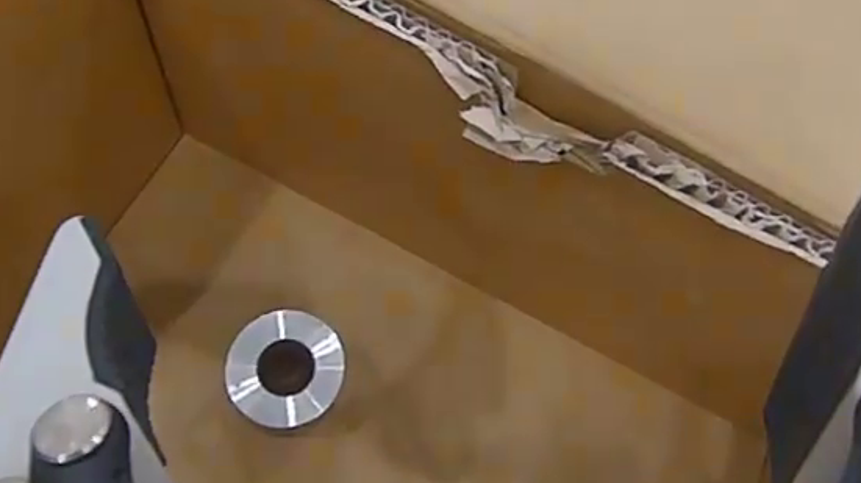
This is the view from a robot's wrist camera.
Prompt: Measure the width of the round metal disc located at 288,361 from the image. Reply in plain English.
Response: The width of the round metal disc located at 288,361 is 4.5 centimetres.

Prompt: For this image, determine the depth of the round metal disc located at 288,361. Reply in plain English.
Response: From where the picture was taken, the round metal disc located at 288,361 is about 29.7 centimetres away.

